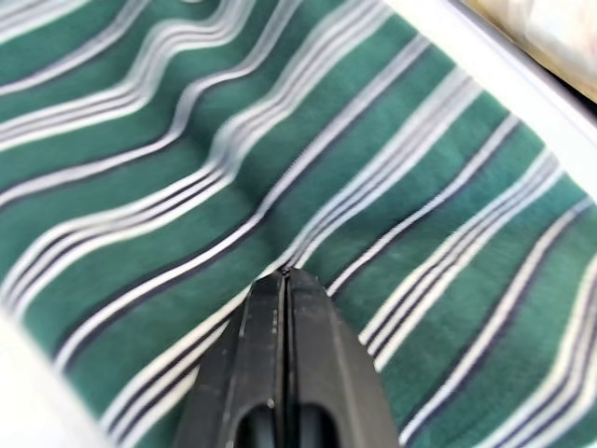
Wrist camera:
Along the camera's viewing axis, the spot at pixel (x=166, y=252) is 0.094 m out.
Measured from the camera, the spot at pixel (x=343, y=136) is 0.100 m away.
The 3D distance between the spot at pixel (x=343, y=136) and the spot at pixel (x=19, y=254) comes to 0.112 m.
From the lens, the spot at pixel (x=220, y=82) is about 0.115 m away.
